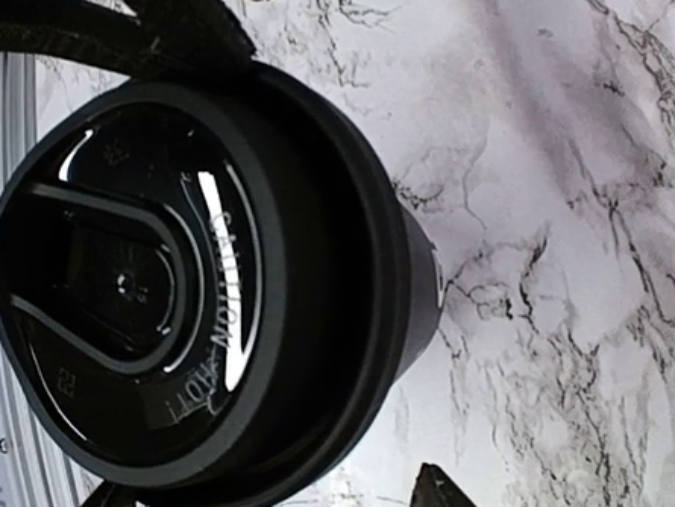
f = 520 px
From where the picture was taken, the spot at [207, 62] is about 8 cm away.
The spot at [666, 164] has a depth from the camera of 15 cm.
The spot at [181, 396] lies at roughly 8 cm from the camera.
Of the spot at [310, 463] and the spot at [595, 358], the one with the larger depth is the spot at [595, 358].
The z-distance from the camera to the spot at [128, 273] is 9 cm.
